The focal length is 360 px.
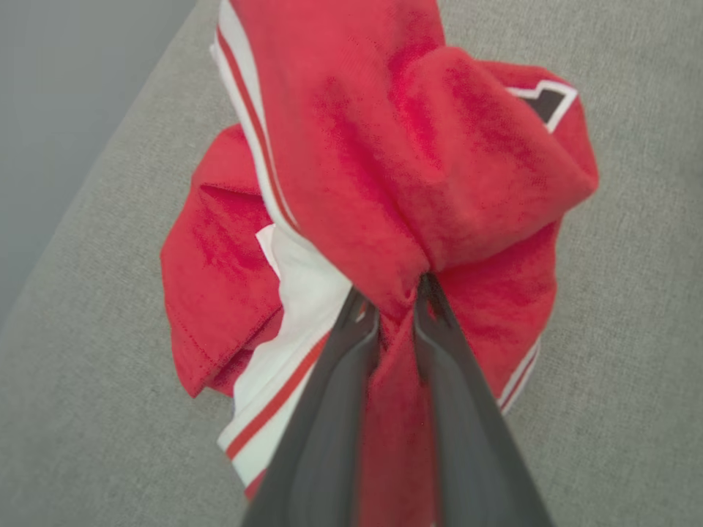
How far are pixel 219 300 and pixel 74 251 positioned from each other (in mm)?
158

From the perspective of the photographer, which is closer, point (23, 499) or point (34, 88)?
point (23, 499)

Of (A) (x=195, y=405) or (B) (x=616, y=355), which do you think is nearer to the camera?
(B) (x=616, y=355)

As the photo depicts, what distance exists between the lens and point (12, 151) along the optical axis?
0.396m

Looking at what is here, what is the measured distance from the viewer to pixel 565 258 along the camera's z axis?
18.4 cm

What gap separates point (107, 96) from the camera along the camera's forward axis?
1.470ft

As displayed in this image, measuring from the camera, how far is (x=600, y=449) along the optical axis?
165mm

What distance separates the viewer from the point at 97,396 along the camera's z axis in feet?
0.739

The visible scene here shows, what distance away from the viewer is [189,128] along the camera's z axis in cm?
26.5

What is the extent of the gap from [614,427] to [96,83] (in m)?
0.591

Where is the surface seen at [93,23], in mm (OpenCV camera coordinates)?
(-289, -269, 401)

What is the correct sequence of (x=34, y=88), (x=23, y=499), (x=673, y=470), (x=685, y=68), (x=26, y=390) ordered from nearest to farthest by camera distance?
(x=673, y=470) → (x=685, y=68) → (x=23, y=499) → (x=26, y=390) → (x=34, y=88)

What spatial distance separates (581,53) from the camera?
8.18 inches

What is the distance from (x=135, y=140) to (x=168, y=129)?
3.1cm

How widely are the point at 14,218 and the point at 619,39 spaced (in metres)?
0.604

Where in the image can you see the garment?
(384, 146)

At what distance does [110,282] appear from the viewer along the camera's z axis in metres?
0.245

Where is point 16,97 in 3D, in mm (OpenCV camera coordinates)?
(-346, -171, 375)
